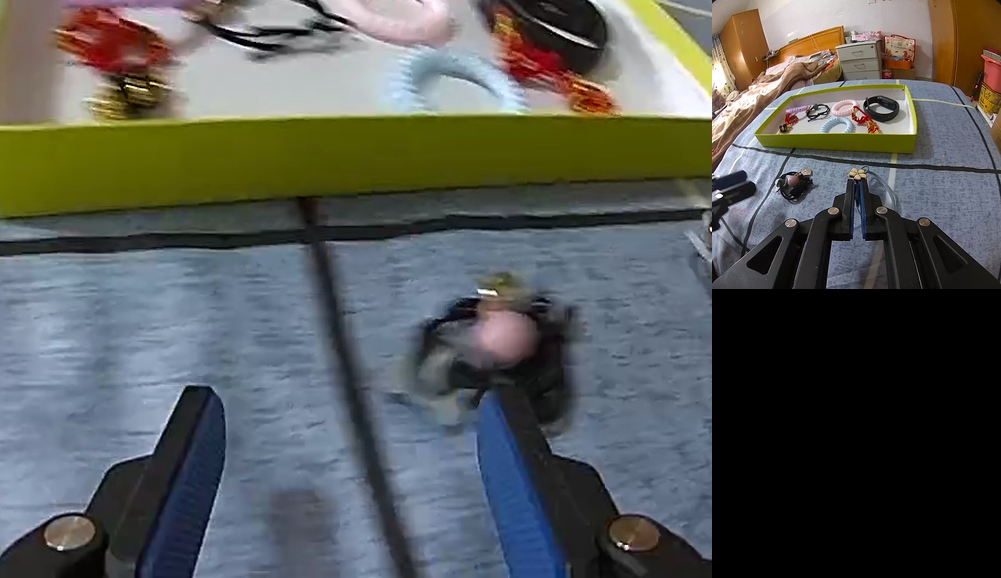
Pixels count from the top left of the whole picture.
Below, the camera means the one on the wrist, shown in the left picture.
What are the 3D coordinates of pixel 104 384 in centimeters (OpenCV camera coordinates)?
(-5.9, 2.3, 15.2)

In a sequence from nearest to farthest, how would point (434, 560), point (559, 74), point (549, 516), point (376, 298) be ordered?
point (549, 516)
point (434, 560)
point (376, 298)
point (559, 74)

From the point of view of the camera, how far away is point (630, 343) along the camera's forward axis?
0.630ft

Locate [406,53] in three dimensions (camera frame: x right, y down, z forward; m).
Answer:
(0.020, -0.093, 0.258)

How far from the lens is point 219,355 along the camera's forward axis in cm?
16.4

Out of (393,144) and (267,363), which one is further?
(393,144)

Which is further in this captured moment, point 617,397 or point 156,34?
point 156,34

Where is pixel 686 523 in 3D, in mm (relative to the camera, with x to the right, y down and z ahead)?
(87, 64, 158)

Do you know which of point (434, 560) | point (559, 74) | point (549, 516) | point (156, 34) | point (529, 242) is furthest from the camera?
point (559, 74)

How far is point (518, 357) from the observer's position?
0.169 metres

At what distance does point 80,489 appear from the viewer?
0.136m

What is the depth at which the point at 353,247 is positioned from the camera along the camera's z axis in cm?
19.3

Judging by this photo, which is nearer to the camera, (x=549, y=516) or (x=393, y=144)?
(x=549, y=516)

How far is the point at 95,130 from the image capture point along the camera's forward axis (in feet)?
0.516

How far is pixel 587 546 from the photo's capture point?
0.078 m

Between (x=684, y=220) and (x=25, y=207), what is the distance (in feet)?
0.730

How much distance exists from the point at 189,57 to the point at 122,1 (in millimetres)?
33

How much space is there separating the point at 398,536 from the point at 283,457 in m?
0.032

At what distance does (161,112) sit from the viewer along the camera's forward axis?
0.689 feet

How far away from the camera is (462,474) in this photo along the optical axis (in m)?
0.155

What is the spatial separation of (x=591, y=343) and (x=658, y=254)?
0.054 meters

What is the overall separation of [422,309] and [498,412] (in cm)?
7.5

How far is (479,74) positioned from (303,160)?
0.331 feet
